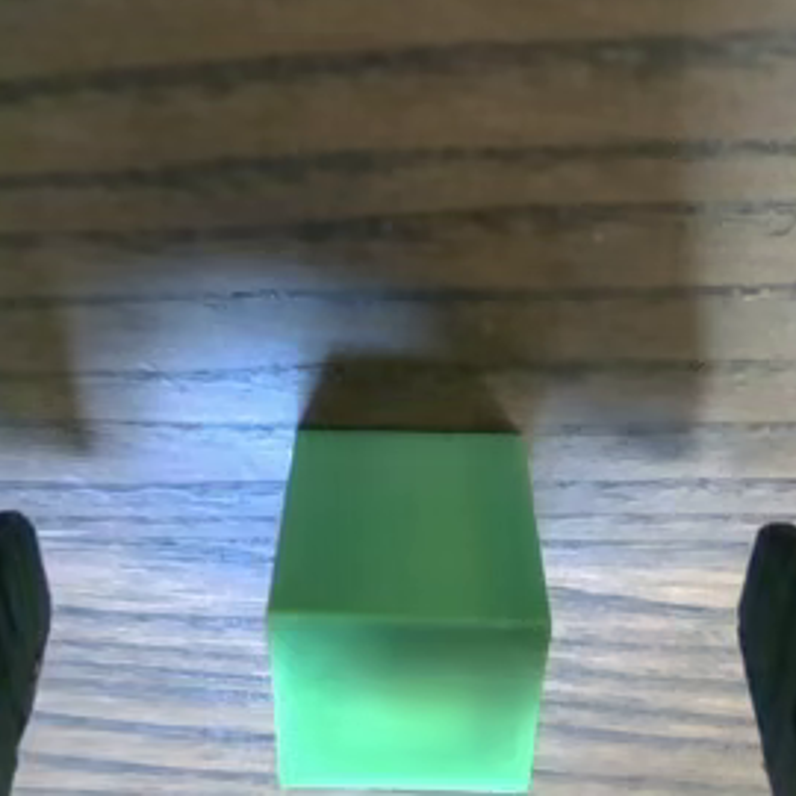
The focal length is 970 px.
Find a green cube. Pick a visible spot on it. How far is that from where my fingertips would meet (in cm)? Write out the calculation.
Where the fingertips would meet: at (390, 572), depth ≈ 9.9 cm
Green cube: at (408, 602), depth ≈ 8.8 cm
Ahead = object depth - fingertip depth = 8.8 - 9.9 = -1.1 cm
Right of the fingertips ≈ 0.2 cm
Down from the fingertips ≈ -0.1 cm
Total distance = √(ahead² + right² + down²) = √((-1.1)² + 0.2² + (-0.1)²) = 1.1 cm
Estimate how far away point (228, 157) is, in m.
0.094
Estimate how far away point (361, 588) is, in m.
0.089
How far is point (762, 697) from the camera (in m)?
0.071
